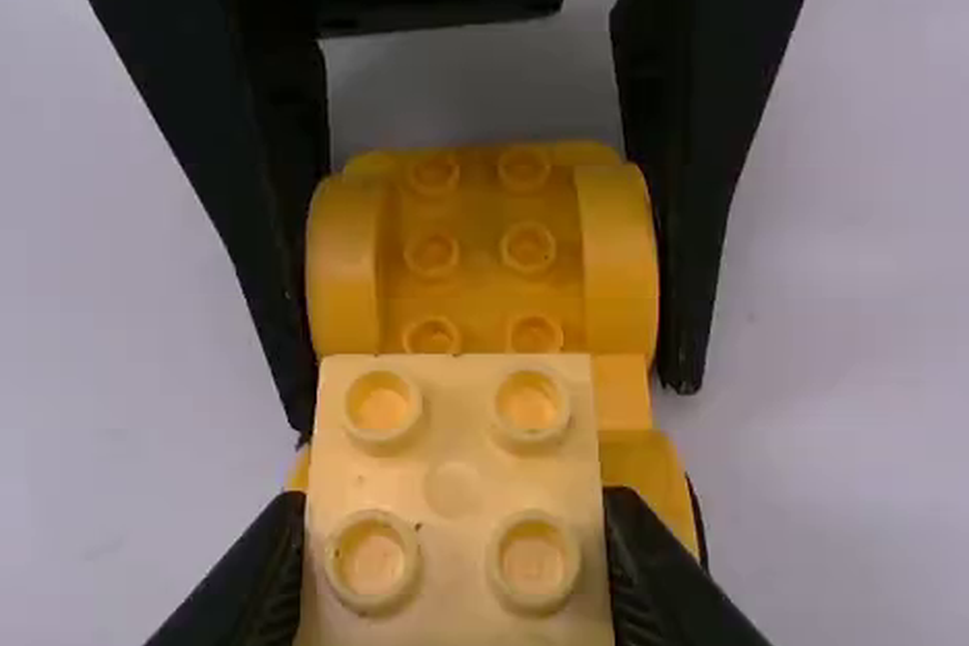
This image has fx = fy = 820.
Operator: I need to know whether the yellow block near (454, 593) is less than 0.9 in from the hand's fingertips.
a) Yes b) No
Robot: a
